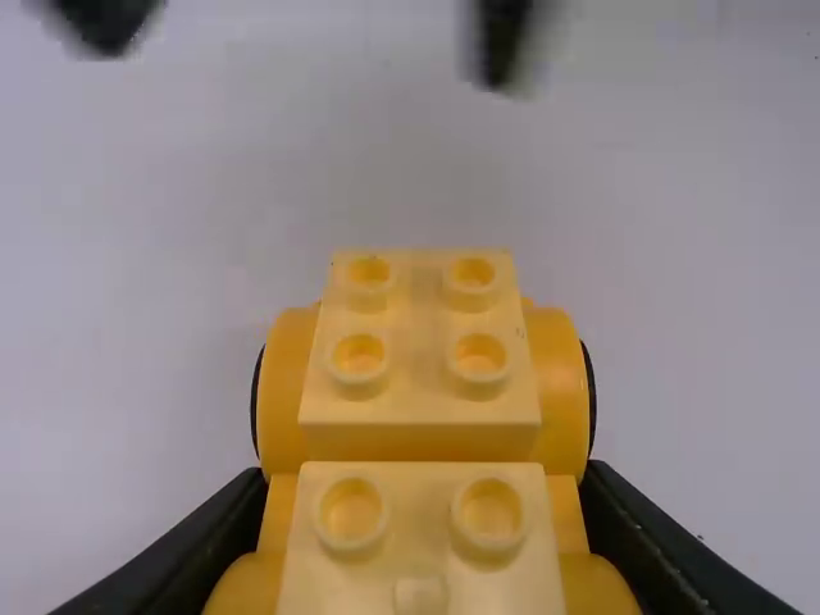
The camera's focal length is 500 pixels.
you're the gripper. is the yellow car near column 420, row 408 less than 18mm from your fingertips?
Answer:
no
